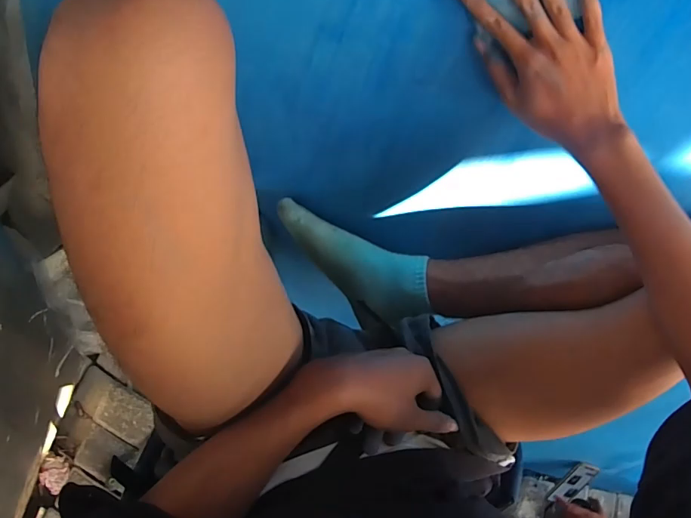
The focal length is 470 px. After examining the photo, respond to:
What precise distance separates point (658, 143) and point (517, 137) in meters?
0.14

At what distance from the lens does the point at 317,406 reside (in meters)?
0.35

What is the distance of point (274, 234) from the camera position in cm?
65.4

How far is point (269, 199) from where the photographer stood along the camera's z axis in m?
0.62

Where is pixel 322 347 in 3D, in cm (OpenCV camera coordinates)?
(-2.3, 8.4, 43.8)

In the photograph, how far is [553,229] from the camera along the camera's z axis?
478 mm

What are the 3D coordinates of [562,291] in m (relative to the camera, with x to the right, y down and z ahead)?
(0.214, 0.036, 0.426)

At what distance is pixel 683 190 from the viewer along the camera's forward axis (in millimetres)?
359

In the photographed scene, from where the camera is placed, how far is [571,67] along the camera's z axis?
30.8 cm

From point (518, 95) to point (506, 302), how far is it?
0.744 feet

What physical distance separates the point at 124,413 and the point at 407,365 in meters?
0.78

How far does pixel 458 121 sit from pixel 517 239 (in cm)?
16.2

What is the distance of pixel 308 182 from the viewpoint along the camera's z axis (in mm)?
578

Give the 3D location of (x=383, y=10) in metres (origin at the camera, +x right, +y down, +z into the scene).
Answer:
(0.027, -0.221, 0.372)

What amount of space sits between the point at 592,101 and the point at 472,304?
0.27 meters

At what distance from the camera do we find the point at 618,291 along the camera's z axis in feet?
1.23

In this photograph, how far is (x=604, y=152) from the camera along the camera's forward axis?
315 millimetres
